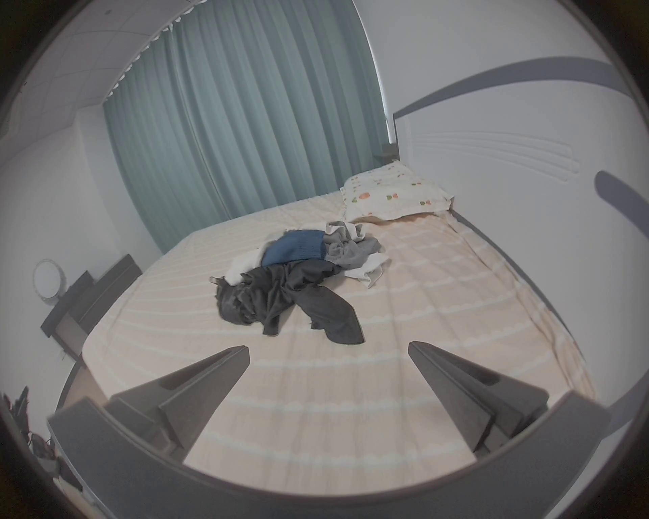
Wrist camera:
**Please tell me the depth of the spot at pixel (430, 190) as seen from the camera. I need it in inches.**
Approximately 23.3 in.

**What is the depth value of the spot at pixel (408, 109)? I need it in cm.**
Approximately 65.9 cm.

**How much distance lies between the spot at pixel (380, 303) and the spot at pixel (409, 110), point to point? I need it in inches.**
Approximately 36.6 in.

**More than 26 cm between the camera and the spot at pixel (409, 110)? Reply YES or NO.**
YES.

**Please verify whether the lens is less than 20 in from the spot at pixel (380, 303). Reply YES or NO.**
YES.

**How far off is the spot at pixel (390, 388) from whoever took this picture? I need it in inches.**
Approximately 8.6 in.

